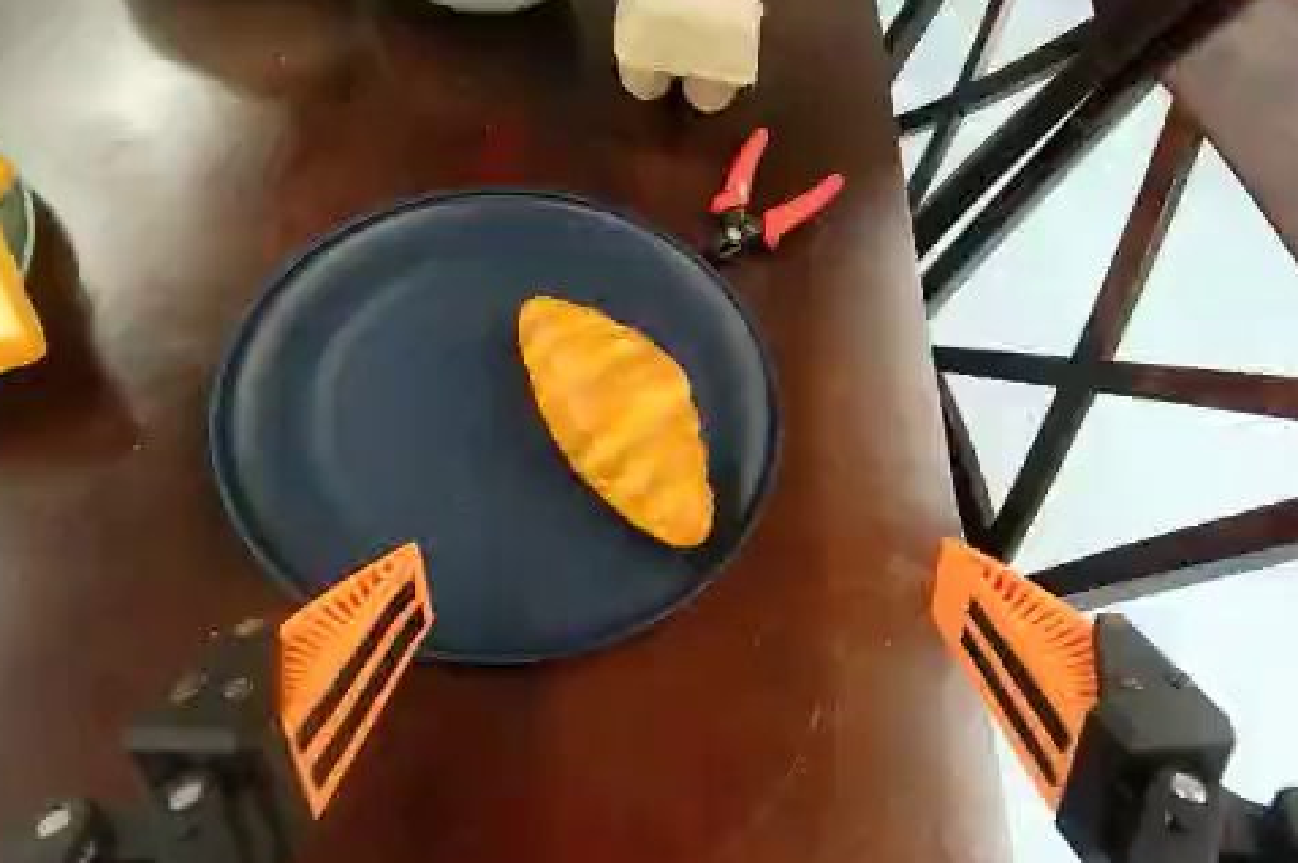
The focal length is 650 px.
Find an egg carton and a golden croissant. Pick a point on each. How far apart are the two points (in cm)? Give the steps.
Egg carton: pixel (693, 6), depth ≈ 40.8 cm
Golden croissant: pixel (617, 422), depth ≈ 28.0 cm
Gap in the image plane ≈ 26.8 cm
Depth gap = 40.8 - 28.0 = 12.8 cm
Straight-line distance = √(gap in the image plane² + depth gap²) = √(26.8² + 12.8²) = 29.7 cm
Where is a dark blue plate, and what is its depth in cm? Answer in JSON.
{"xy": [373, 394], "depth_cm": 31.3}
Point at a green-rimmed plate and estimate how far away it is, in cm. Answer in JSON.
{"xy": [12, 213], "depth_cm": 30.6}
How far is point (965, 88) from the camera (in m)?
0.693
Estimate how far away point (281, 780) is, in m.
0.117
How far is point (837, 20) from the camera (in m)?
0.564
